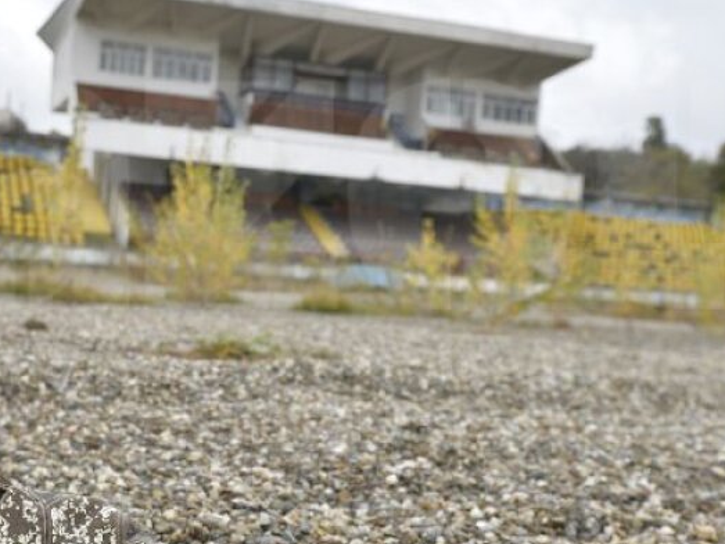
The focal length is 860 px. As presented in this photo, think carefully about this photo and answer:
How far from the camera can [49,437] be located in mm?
5513

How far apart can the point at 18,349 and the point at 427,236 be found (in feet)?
35.0

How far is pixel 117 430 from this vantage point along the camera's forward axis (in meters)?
5.76

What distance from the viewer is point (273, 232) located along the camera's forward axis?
2195cm

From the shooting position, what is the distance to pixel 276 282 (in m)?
21.8

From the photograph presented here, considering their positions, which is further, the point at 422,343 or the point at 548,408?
the point at 422,343

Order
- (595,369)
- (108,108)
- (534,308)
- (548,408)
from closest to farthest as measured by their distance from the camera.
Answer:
(548,408), (595,369), (534,308), (108,108)

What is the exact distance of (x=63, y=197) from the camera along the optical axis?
1673 cm

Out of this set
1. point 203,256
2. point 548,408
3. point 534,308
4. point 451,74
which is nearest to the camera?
point 548,408

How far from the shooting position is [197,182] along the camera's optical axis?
16646mm

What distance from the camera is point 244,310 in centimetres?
1617

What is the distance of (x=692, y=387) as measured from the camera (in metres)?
10.4

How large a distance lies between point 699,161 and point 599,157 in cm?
694

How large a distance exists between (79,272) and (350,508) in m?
17.4

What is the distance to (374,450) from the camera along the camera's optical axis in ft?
19.3

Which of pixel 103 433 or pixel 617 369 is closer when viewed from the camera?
pixel 103 433

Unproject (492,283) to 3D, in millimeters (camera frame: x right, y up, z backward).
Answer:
(2860, -256, -19596)

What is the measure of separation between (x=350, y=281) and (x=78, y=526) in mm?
17660

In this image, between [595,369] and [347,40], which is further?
[347,40]

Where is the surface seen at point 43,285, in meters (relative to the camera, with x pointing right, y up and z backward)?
(-6.20, -0.25, -16.19)

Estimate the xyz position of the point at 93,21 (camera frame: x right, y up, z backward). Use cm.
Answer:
(-1051, 976, -3261)

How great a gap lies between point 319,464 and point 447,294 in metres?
12.8

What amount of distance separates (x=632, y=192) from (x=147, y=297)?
107 feet
